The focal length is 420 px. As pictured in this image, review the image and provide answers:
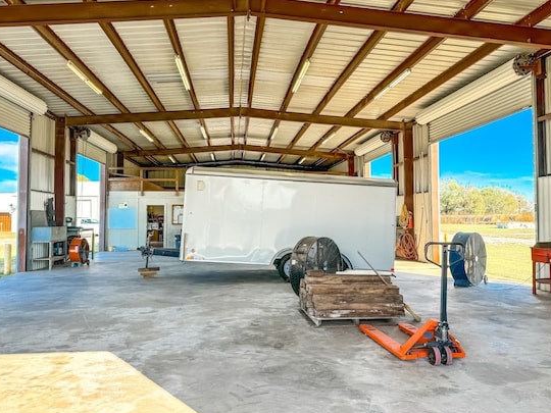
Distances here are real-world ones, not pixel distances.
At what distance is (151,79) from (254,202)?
4.80 metres

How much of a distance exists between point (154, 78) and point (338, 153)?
12457 millimetres

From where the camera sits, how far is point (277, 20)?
841cm

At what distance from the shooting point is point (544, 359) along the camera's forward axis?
459cm

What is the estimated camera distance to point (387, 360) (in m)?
4.50

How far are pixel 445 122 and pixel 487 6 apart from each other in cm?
608

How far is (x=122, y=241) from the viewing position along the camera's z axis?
19.9 meters

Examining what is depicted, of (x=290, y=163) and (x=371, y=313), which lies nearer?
(x=371, y=313)

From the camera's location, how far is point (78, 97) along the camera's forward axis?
12406 millimetres

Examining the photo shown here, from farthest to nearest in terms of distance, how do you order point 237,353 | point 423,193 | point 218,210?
point 423,193, point 218,210, point 237,353

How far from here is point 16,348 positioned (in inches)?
187

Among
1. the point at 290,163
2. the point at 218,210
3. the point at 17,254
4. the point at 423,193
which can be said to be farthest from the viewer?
the point at 290,163

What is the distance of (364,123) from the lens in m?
15.2

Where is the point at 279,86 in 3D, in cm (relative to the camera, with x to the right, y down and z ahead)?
(10, -358, 1240)

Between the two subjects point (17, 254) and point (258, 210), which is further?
point (17, 254)

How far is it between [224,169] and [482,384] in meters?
6.84

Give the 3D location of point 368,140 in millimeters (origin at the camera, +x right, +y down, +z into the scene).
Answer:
(4339, -3096, 19576)

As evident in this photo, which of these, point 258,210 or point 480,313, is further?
point 258,210

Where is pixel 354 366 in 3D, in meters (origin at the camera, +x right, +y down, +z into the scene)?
(0.80, 1.61, 4.30)

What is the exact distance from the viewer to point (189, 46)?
9454mm

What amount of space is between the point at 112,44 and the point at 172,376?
7.61 meters

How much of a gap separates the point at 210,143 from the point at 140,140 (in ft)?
11.7

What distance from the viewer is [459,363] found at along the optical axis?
444 cm
